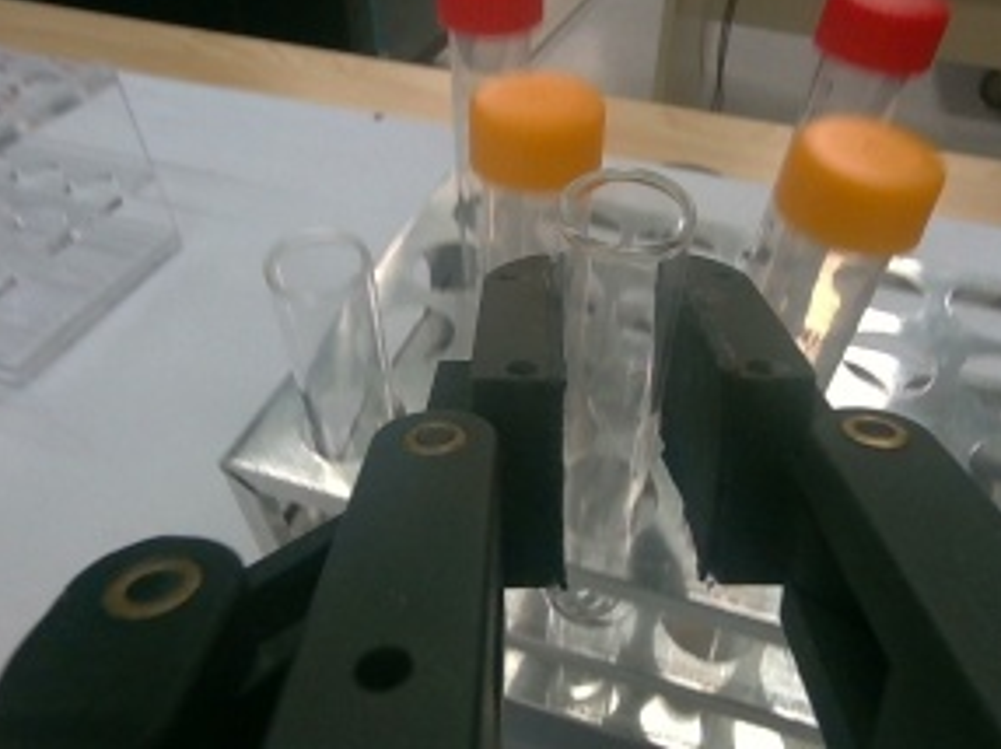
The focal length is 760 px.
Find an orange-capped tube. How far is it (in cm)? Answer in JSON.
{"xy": [859, 187], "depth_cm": 9.9}
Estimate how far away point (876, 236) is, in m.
0.102
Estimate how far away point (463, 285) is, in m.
0.168
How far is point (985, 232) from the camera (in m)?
0.316
